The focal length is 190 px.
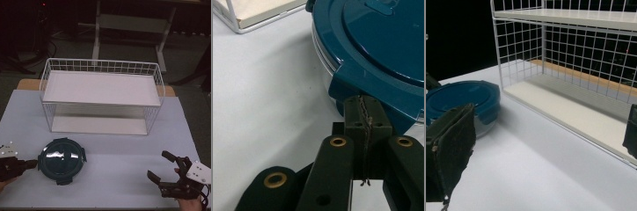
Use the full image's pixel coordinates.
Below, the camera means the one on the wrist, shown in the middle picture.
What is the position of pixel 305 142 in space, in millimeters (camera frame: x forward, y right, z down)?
(153, -10, 29)

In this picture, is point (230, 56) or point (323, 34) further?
point (230, 56)

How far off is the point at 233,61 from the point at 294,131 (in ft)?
0.295

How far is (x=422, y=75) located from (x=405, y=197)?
2.53 inches

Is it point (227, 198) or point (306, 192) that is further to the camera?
point (227, 198)

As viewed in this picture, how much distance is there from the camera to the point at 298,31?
216 millimetres

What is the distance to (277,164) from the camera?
143 mm

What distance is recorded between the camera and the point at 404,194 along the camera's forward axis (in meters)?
0.061

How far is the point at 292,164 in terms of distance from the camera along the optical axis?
0.144 metres

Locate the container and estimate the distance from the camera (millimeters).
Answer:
(415, 48), 108 millimeters

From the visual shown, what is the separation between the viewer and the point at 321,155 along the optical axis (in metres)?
0.064

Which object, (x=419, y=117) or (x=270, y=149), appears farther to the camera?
(x=270, y=149)

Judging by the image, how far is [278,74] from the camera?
0.606 feet

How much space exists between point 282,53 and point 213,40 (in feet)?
0.217

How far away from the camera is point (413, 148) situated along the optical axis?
2.53 inches

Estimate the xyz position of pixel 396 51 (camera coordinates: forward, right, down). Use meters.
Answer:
(0.103, 0.044, -0.031)

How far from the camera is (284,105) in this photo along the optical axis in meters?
0.168
